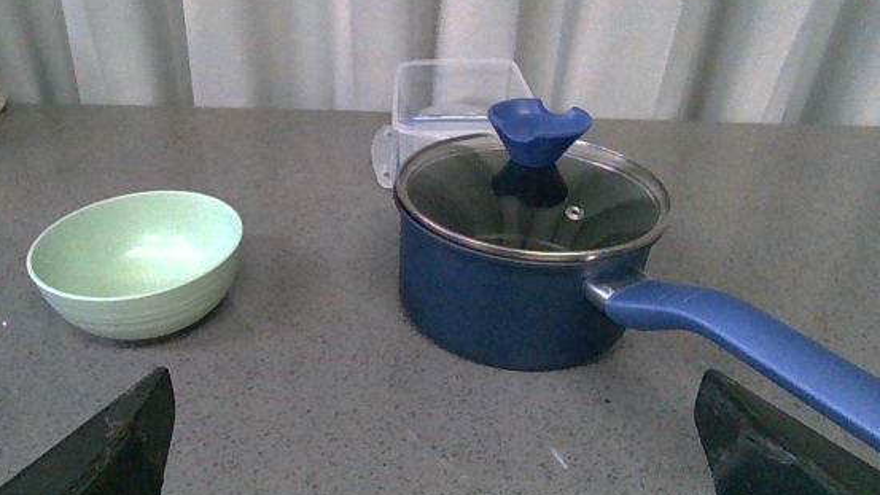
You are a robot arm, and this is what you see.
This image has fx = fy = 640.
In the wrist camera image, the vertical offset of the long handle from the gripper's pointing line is 9.5cm down.
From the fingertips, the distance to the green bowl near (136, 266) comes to 40.0cm.
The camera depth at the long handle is 23.6cm.
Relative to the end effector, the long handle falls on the right.
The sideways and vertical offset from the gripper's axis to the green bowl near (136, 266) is 18.0cm left and 17.5cm down.
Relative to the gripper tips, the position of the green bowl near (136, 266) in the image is higher.
